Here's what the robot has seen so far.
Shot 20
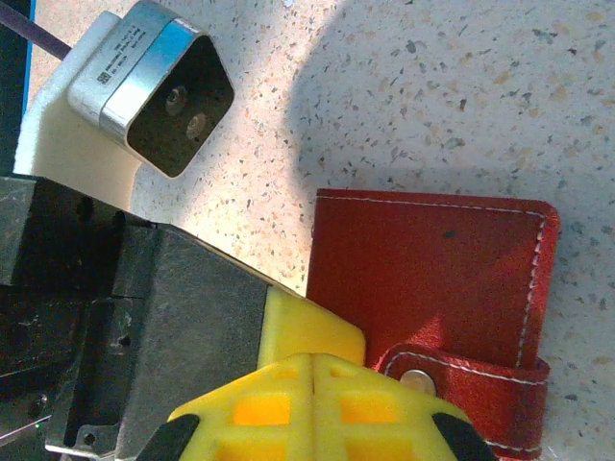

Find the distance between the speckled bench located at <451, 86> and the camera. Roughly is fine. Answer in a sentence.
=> The camera is separated from the speckled bench located at <451, 86> by 12 cm.
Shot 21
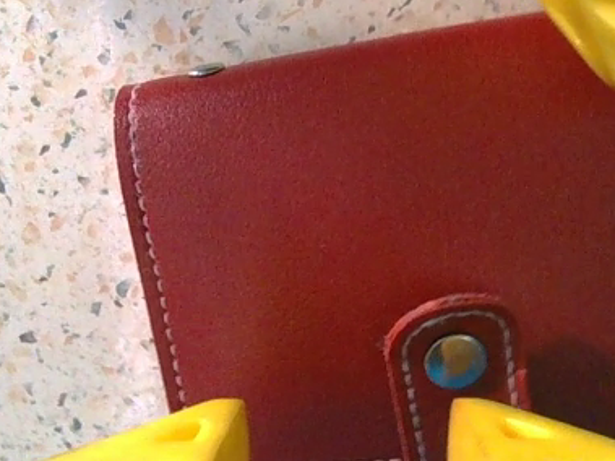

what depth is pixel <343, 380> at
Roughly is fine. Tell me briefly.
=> Pixel <343, 380> has a depth from the camera of 11 cm.
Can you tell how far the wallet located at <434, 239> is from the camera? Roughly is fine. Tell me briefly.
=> The depth at the wallet located at <434, 239> is 10 cm.
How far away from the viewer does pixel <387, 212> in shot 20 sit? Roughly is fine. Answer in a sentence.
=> The distance between the lens and pixel <387, 212> in shot 20 is 12 cm.
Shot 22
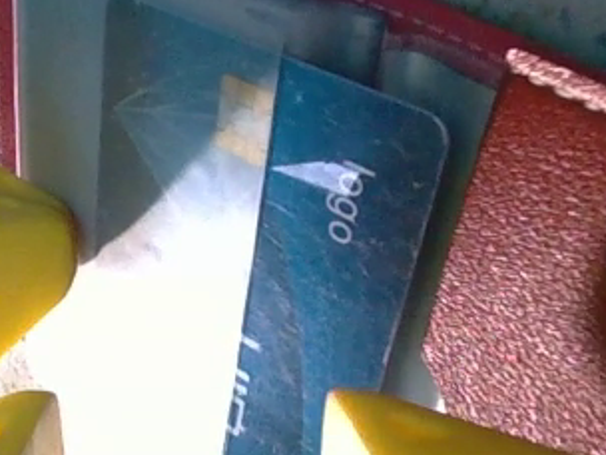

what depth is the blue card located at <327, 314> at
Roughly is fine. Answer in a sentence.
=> The blue card located at <327, 314> is at a depth of 11 cm.
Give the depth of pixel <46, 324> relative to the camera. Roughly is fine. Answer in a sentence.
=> Seen from the camera, pixel <46, 324> lies at a depth of 17 cm.
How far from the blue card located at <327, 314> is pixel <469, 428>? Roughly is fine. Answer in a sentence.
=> The distance separating pixel <469, 428> and the blue card located at <327, 314> is roughly 3 cm.
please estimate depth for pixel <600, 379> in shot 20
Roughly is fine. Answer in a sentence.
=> The camera sees pixel <600, 379> in shot 20 at a depth of 9 cm.
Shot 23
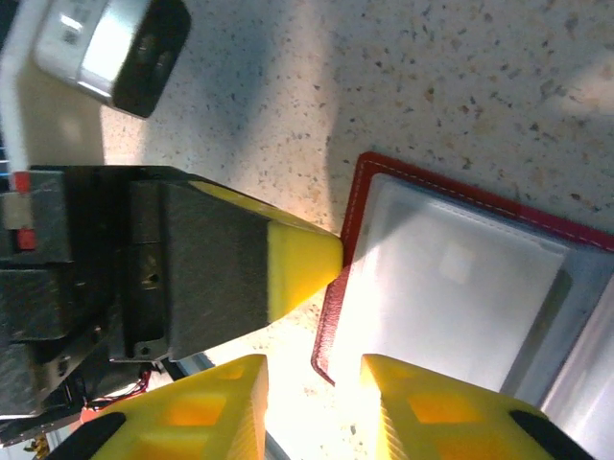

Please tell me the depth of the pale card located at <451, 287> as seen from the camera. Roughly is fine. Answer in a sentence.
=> The picture puts the pale card located at <451, 287> at a depth of 11 cm.
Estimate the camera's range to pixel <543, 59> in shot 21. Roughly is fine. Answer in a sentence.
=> From the lens, pixel <543, 59> in shot 21 is about 10 cm away.
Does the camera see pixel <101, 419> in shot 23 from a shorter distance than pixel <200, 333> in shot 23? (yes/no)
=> yes
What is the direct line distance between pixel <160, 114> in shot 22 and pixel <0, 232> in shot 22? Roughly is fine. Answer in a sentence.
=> Pixel <160, 114> in shot 22 and pixel <0, 232> in shot 22 sit about 3 cm from each other.
